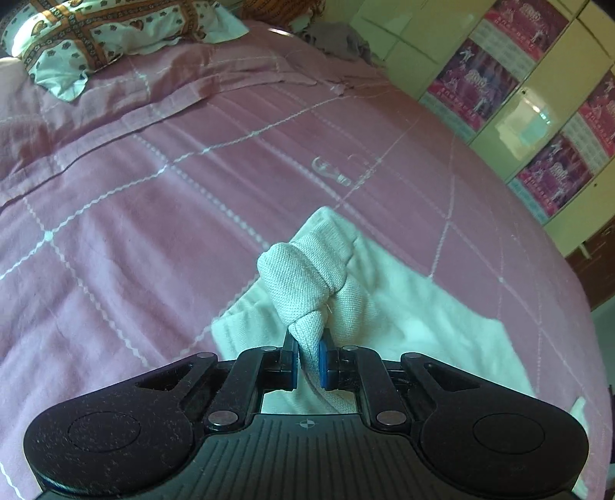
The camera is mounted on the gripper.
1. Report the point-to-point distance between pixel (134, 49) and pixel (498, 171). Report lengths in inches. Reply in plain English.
The segment joining pixel (134, 49) and pixel (498, 171) has a length of 74.6 inches.
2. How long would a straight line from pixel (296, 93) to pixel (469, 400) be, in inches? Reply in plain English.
The actual distance between pixel (296, 93) and pixel (469, 400) is close to 21.5 inches.
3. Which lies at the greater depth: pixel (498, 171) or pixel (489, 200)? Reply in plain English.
Of pixel (498, 171) and pixel (489, 200), the one with the larger depth is pixel (498, 171).
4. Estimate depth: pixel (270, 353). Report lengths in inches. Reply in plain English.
The distance from the camera to pixel (270, 353) is 3.9 inches.
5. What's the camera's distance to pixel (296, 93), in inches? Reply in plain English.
Measured from the camera, pixel (296, 93) is 18.5 inches away.
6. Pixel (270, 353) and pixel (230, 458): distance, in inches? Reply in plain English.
distance from pixel (270, 353) to pixel (230, 458) is roughly 2.1 inches
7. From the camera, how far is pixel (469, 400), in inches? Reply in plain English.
In camera coordinates, pixel (469, 400) has a depth of 2.4 inches.
